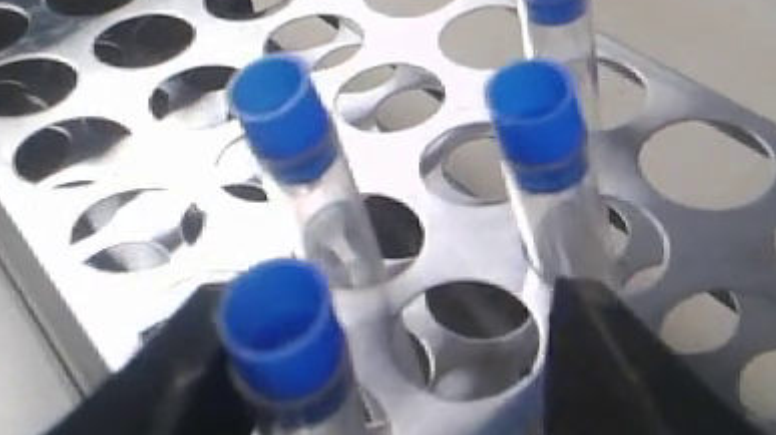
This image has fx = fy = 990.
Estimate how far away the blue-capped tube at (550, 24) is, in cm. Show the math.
Physical span ≈ 1.1 cm
Opposite edges: (523, 28), (590, 19)
Span in pixels = √((590 − 523)² + (28 − 19)²) = 68 px
Distance = focal length × physical span ÷ span in pixels = 990 × 1.1 ÷ 68 = 16.0 cm
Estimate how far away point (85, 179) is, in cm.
17.3
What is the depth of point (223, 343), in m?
0.099
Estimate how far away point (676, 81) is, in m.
0.179
